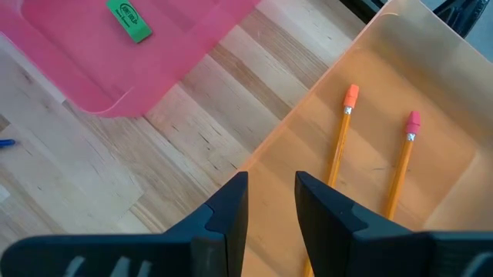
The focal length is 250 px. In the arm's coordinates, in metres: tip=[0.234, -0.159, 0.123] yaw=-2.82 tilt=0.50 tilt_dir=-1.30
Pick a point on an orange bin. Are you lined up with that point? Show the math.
Orange bin: at (431, 85)
Going straight down, the gripper lands at: (258, 177)
Offset right in the picture ≈ 0.175 m
Offset up in the picture ≈ 0.093 m
Picture right, in the arm's axes = (cos(yaw), sin(yaw)) = (cos(-2.82), sin(-2.82)) = (-0.949, -0.316)
Picture up, in the arm's axes = (-sin(yaw), cos(yaw)) = (0.316, -0.949)
Move = offset right × picture right + offset up × picture up = 0.175 × (-0.949, -0.316) + 0.093 × (0.316, -0.949) = (-0.137, -0.144) m
New position = tip + move = (0.234, -0.159) + (-0.137, -0.144) = (0.097, -0.303) m
Length of the move = √((-0.137)² + (-0.144)²) = 0.199 m
Lined up (within 0.02 m)? 0.199 ≥ 0.02, so no
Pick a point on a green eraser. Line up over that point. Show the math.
Green eraser: at (129, 18)
Going straight down, the gripper lands at: (258, 177)
Offset right in the picture ≈ -0.127 m
Offset up in the picture ≈ 0.154 m
Picture right, in the arm's axes = (cos(yaw), sin(yaw)) = (cos(-2.82), sin(-2.82)) = (-0.949, -0.316)
Picture up, in the arm's axes = (-sin(yaw), cos(yaw)) = (0.316, -0.949)
Move = offset right × picture right + offset up × picture up = -0.127 × (-0.949, -0.316) + 0.154 × (0.316, -0.949) = (0.169, -0.106) m
New position = tip + move = (0.234, -0.159) + (0.169, -0.106) = (0.403, -0.265) m
Length of the move = √(0.169² + (-0.106)²) = 0.199 m
Lined up already (within 0.02 m)? 0.199 ≥ 0.02, so no
